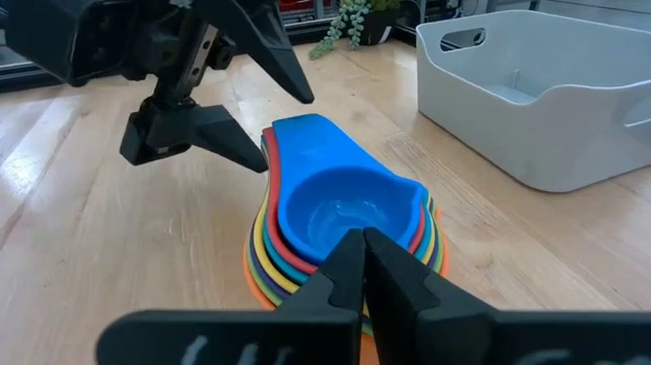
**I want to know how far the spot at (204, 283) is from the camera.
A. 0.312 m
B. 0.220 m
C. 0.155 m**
B

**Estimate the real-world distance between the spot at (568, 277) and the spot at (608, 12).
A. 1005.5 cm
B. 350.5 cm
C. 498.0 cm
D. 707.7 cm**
B

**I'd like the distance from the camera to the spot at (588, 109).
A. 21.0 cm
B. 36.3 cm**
A

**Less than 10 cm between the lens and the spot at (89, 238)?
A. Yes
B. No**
B

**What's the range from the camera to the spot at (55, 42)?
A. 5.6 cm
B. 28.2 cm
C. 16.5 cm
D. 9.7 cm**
C

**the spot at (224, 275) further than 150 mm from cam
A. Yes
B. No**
A

